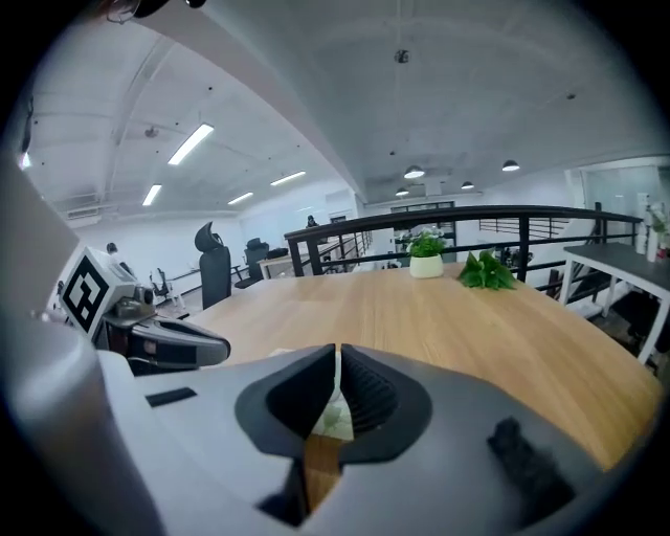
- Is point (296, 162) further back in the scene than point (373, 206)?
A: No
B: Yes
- A
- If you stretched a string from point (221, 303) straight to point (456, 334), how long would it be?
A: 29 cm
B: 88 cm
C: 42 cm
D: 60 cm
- B
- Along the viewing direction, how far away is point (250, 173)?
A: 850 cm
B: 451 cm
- B
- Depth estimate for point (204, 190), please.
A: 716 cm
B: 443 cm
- B
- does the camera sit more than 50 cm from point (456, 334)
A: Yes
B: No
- B
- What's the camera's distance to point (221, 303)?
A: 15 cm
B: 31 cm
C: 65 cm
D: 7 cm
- C
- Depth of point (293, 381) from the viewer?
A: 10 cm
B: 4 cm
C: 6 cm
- C
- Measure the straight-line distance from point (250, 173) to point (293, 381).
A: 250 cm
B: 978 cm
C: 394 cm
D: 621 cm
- D
